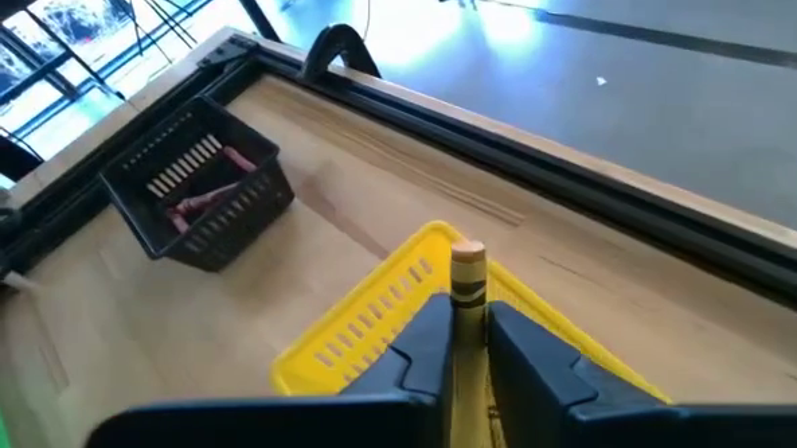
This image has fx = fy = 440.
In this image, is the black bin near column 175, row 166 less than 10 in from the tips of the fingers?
no

